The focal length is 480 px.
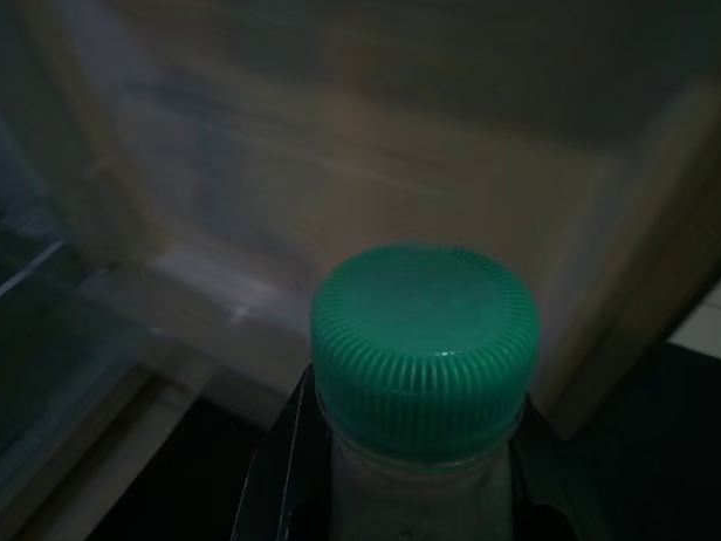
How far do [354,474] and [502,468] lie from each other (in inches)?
0.86

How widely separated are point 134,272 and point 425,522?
456 mm

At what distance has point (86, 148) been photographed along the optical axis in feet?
1.296

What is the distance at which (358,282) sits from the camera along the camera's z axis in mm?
72

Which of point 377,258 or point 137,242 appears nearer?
point 377,258

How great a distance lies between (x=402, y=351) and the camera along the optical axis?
61 mm

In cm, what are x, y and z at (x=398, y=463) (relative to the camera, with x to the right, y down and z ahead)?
(0.5, 2.6, 6.4)

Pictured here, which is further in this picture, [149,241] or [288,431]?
[149,241]

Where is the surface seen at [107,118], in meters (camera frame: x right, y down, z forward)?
(-0.201, -0.120, 0.372)

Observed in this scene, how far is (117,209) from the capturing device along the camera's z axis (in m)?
0.437

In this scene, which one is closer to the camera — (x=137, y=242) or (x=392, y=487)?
(x=392, y=487)

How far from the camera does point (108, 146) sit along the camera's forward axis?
1.292 ft

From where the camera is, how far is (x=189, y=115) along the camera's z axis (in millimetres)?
332

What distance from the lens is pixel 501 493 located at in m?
0.069

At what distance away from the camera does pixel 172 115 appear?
33.9 cm

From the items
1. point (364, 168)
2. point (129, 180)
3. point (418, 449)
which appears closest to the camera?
point (418, 449)

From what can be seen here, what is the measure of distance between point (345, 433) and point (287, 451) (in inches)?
0.41

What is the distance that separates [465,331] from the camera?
2.51 inches

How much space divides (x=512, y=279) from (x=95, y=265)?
470mm

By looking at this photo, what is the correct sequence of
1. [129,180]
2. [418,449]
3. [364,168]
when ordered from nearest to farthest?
1. [418,449]
2. [364,168]
3. [129,180]

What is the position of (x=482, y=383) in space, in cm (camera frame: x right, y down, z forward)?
(1.6, 1.5, 6.1)
